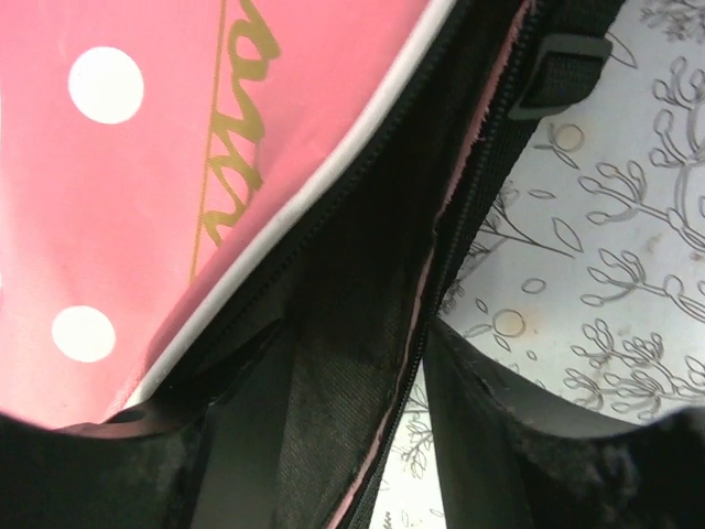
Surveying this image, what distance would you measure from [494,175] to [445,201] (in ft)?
0.05

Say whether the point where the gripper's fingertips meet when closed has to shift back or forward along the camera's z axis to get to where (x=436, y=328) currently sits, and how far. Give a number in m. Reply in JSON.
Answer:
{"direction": "back", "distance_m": 0.018}

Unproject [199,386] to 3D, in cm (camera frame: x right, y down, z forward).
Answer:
(-2.9, 2.4, 9.2)

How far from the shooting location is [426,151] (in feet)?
0.40

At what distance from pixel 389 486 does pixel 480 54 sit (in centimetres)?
14.7

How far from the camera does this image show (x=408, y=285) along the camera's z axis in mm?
137

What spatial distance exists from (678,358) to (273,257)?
0.368ft

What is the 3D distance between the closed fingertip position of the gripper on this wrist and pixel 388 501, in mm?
75

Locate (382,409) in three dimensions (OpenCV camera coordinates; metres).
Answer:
(0.010, 0.046, 0.152)

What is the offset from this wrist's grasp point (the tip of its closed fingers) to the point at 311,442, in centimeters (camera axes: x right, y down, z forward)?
(-1.5, 4.1, 1.2)

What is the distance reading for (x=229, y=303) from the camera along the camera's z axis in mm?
95

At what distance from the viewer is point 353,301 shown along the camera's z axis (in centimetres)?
14.1

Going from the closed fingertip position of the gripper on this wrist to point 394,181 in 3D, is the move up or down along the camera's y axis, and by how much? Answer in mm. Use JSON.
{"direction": "up", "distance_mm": 42}

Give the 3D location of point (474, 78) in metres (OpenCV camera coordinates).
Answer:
(0.028, -0.042, 0.109)

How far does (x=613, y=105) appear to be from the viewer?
11.8cm

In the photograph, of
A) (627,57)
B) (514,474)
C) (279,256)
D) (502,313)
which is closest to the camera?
(514,474)

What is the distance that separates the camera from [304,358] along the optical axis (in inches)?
5.93

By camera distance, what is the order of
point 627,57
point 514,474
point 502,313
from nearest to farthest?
point 514,474
point 627,57
point 502,313

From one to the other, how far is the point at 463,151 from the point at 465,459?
0.230 ft

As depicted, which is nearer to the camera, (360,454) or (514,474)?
(514,474)

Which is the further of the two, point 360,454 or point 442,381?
point 360,454

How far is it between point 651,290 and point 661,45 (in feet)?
0.20

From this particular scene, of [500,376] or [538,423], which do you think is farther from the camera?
[500,376]

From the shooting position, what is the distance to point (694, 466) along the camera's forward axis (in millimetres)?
32

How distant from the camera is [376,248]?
0.443 feet

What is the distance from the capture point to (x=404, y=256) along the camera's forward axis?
134 millimetres

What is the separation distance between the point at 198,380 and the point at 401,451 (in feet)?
0.32
